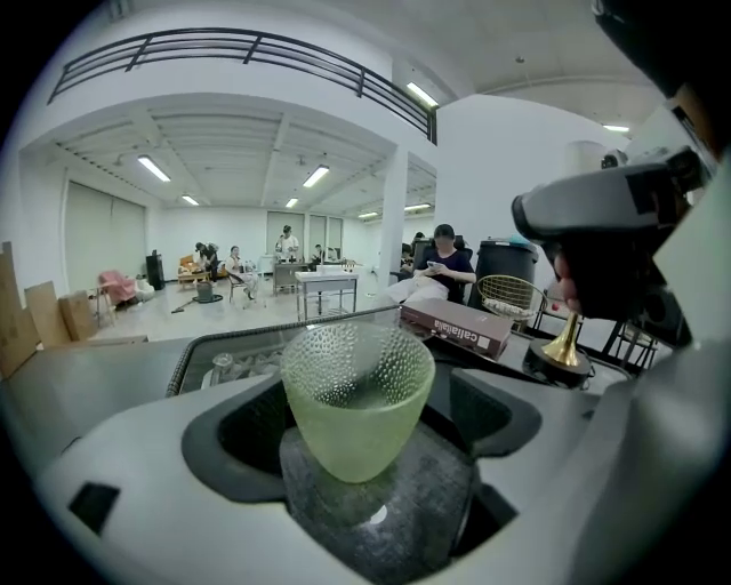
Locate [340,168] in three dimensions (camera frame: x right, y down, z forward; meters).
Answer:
(-0.601, -2.644, 3.231)

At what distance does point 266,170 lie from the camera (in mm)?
2994

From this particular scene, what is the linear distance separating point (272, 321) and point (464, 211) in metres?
3.52

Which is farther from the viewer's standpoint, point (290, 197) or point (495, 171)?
point (290, 197)

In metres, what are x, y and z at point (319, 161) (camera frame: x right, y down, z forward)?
(-0.989, -2.591, 2.901)

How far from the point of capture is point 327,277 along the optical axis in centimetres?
198.0

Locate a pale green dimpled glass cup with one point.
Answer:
(355,394)

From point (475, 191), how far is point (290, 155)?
3264 mm

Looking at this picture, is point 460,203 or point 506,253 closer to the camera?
point 506,253

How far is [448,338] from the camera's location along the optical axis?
13.36 inches

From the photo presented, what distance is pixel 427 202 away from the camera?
453.6 cm

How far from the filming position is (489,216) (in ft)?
7.13

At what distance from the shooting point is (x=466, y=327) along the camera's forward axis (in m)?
0.32

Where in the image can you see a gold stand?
(561,347)

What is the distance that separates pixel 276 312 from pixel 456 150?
4229 mm

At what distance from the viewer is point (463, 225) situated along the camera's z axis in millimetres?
2507

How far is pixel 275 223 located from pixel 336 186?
268.8cm

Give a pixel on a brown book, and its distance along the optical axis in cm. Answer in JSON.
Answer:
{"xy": [456, 327], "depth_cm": 32.5}

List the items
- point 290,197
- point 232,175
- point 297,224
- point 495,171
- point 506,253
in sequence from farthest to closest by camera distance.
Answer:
point 297,224 > point 290,197 > point 232,175 > point 495,171 > point 506,253

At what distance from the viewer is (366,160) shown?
2888 mm
